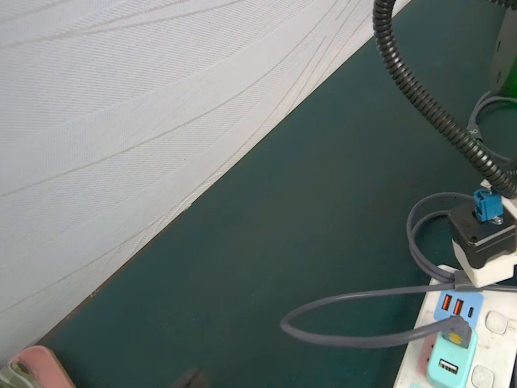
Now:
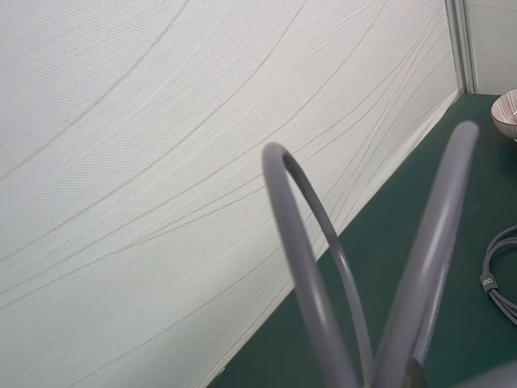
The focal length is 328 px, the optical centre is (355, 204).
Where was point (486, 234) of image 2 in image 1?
[476, 91]
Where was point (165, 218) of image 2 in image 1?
[112, 8]
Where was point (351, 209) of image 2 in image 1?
[332, 59]
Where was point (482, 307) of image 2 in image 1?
[463, 157]
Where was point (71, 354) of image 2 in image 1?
[9, 155]
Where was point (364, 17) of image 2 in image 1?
out of view
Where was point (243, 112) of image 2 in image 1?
out of view
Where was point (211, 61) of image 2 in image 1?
out of view
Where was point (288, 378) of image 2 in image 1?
[260, 214]
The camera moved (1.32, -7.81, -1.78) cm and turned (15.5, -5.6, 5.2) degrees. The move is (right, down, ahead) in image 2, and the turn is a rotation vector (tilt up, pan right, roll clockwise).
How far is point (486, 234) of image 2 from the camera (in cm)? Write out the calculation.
Match in image 1: (476, 91)
Lens distortion: small, but non-square pixels can throw off triangulation
Depth by eye: about 46.6 cm
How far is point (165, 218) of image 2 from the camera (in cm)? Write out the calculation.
Match in image 1: (112, 8)
Lens distortion: small, but non-square pixels can throw off triangulation
Depth by eye: about 38.8 cm
